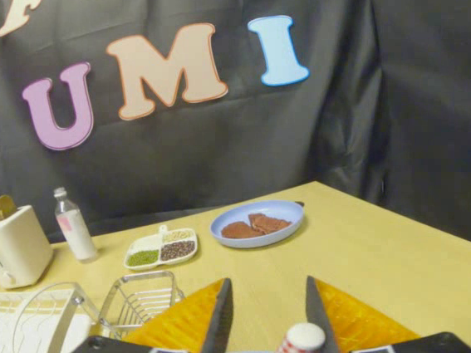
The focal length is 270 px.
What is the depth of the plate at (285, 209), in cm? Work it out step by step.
True span ≈ 21.1 cm
Edge pixels: (211, 233), (303, 215)
Span in pixels = √((303 - 211)² + (233 - 215)²) = 94 px
Depth = focal length × true span / span in pixels = 270 × 21.1 / 94 = 60.6 cm
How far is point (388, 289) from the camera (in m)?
0.323
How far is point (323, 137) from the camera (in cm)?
98.7
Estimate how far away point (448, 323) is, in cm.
22.8
